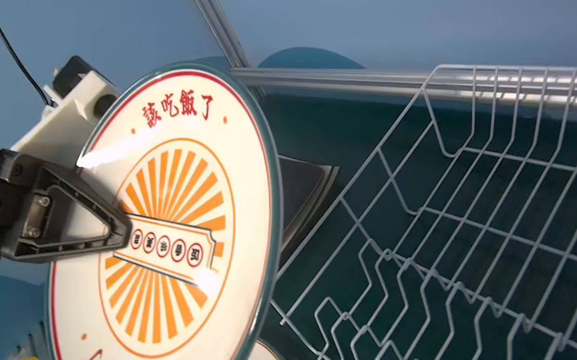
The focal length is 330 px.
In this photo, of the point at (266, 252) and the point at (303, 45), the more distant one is the point at (303, 45).
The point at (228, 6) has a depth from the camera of 31.5 inches.
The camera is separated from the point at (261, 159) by 5.9 inches.
